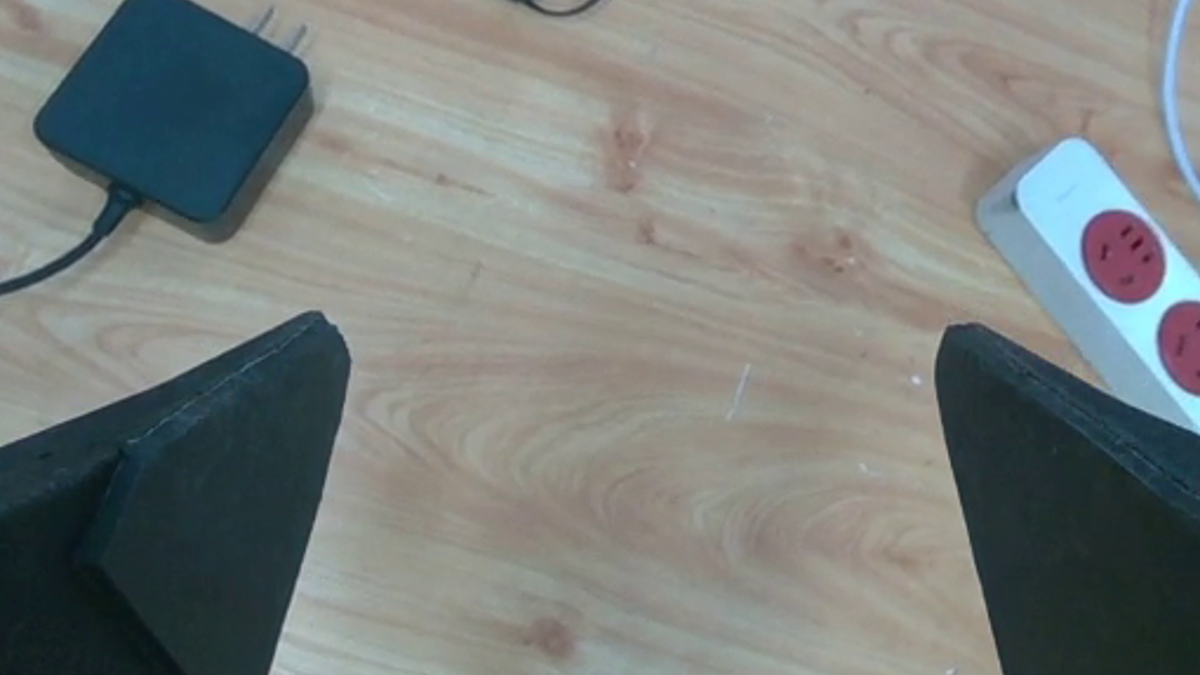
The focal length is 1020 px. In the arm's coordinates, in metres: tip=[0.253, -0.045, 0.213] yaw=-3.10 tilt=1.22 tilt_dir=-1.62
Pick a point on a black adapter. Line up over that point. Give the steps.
Black adapter: at (177, 111)
Going straight down, the gripper lands at: (495, 458)
Gap right in the image ≈ -0.108 m
Gap up in the image ≈ 0.096 m
Image right, in the arm's axes = (cos(yaw), sin(yaw)) = (cos(-3.10), sin(-3.10)) = (-0.999, -0.042)
Image up, in the arm's axes = (-sin(yaw), cos(yaw)) = (0.042, -0.999)
Move = gap right × image right + gap up × image up = -0.108 × (-0.999, -0.042) + 0.096 × (0.042, -0.999) = (0.112, -0.091) m
New position = tip + move = (0.253, -0.045) + (0.112, -0.091) = (0.365, -0.136) m
Length of the move = √(0.112² + (-0.091)²) = 0.144 m
Lined up already (within 0.02 m)? 0.144 ≥ 0.02, so no
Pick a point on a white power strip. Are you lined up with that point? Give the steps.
White power strip: at (1161, 339)
Going straight down, the gripper lands at: (495, 458)
Gap right in the image ≈ 0.242 m
Gap up in the image ≈ 0.050 m
Image right, in the arm's axes = (cos(yaw), sin(yaw)) = (cos(-3.10), sin(-3.10)) = (-0.999, -0.042)
Image up, in the arm's axes = (-sin(yaw), cos(yaw)) = (0.042, -0.999)
Move = gap right × image right + gap up × image up = 0.242 × (-0.999, -0.042) + 0.050 × (0.042, -0.999) = (-0.240, -0.060) m
New position = tip + move = (0.253, -0.045) + (-0.240, -0.060) = (0.013, -0.105) m
Length of the move = √((-0.240)² + (-0.060)²) = 0.247 m
Lined up (within 0.02 m)? 0.247 ≥ 0.02, so no
